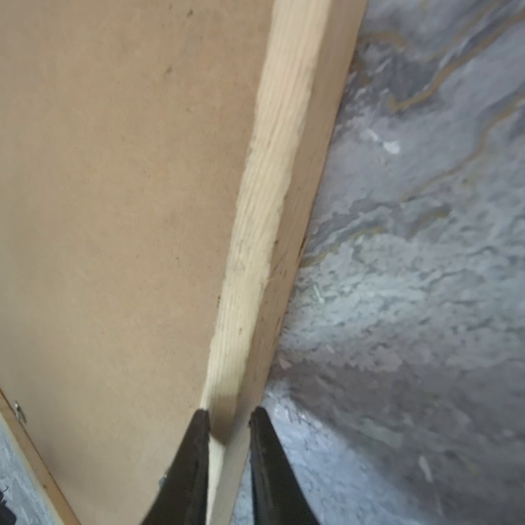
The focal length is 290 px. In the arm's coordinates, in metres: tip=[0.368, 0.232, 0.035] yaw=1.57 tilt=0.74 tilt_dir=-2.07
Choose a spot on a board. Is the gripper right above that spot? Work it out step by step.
Board: pixel (139, 123)
Where the gripper would land: (230, 420)
Error right in the picture ≈ -0.042 m
Error up in the picture ≈ 0.094 m
Picture right, in the arm's axes = (cos(yaw), sin(yaw)) = (cos(1.57), sin(1.57)) = (0.001, 1.000)
Picture up, in the arm's axes = (-sin(yaw), cos(yaw)) = (-1.000, 0.001)
Move = error right * picture right + error up * picture up = -0.042 * (0.001, 1.000) + 0.094 * (-1.000, 0.001) = (-0.094, -0.042) m
New position = tip + move = (0.368, 0.232) + (-0.094, -0.042) = (0.274, 0.190) m
Distance to move = sqrt((-0.094)^2 + (-0.042)^2) = 0.103 m
Lined up (within 0.02 m)? 0.103 >= 0.02, so no
